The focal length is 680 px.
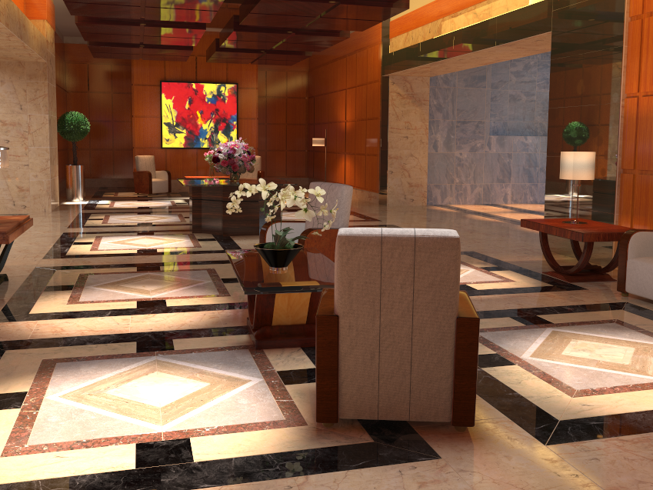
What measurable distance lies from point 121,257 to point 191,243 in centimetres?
126

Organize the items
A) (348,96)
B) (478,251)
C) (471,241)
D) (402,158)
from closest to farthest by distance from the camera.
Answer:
1. (478,251)
2. (471,241)
3. (402,158)
4. (348,96)

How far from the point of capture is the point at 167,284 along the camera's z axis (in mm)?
6435

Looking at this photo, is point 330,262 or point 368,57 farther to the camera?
point 368,57

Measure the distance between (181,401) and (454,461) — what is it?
145cm

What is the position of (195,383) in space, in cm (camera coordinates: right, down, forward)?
(-73, 77, 384)

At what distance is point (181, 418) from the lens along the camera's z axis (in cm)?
337

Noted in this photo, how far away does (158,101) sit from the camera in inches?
683

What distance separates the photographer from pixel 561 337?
481cm

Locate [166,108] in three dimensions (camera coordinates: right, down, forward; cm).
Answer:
(-412, -352, 1738)

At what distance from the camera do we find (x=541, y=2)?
849 centimetres

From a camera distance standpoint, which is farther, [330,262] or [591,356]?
[330,262]

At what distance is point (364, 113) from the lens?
50.7 feet

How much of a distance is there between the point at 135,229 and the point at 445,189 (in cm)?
721

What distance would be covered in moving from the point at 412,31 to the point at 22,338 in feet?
32.9

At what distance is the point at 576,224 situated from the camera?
22.6 feet

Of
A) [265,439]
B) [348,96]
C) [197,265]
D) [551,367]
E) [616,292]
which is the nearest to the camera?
[265,439]

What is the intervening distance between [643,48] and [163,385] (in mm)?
5883

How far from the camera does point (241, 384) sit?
384 cm

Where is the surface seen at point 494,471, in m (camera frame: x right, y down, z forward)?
(0.69, 0.93, 2.86)

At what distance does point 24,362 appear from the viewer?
13.7 ft

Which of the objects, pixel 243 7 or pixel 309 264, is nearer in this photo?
pixel 309 264

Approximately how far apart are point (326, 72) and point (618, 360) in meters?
15.3
